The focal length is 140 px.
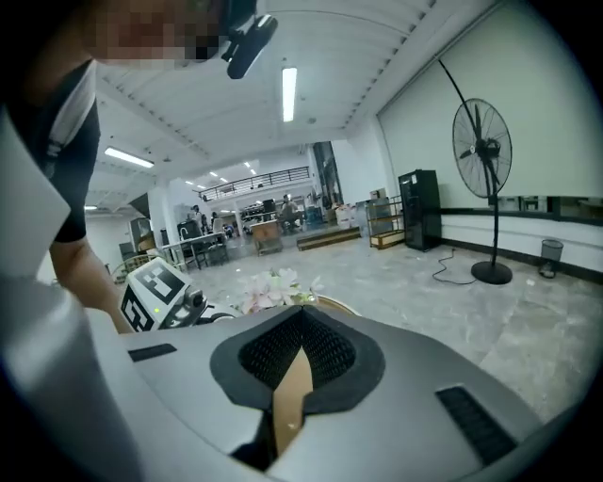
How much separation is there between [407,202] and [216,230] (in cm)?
457.5

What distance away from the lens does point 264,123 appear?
2690mm

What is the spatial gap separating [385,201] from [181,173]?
5.279 m

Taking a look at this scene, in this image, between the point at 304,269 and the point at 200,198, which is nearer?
the point at 304,269

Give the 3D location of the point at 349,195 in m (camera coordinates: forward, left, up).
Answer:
(4.491, -1.569, 1.373)

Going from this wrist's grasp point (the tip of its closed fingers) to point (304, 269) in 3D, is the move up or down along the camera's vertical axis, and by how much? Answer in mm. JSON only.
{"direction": "down", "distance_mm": 445}

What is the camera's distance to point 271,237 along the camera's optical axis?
3.403 m

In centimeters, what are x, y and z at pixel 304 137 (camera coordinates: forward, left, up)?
(340.2, -7.9, 268.2)

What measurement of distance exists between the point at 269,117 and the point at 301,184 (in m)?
2.693

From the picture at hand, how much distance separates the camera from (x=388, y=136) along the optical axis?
91.68 inches

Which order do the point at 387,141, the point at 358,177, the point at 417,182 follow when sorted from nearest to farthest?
the point at 417,182, the point at 387,141, the point at 358,177

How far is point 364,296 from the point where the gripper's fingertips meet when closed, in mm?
1266

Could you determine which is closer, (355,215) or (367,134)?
(367,134)

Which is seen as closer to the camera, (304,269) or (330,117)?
(304,269)

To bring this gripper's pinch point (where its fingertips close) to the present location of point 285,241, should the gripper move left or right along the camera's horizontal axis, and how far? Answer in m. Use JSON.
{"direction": "left", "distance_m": 0.462}

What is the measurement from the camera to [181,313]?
0.445 feet

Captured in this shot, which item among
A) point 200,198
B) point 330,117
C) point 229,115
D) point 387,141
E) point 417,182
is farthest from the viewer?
point 200,198

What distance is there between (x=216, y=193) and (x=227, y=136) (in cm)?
244.4

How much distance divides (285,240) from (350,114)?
3717 mm

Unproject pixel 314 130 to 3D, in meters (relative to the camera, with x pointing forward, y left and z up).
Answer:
(3.351, -0.338, 2.912)

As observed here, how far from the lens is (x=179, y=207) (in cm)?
372.6

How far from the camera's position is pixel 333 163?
4.794 metres

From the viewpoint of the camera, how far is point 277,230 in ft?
11.136

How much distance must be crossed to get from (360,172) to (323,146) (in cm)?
211.3

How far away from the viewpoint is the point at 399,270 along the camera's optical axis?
136.1cm

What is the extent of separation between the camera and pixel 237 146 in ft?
10.808

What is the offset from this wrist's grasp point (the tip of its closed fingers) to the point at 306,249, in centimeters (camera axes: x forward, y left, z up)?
(309.5, -11.6, -25.2)
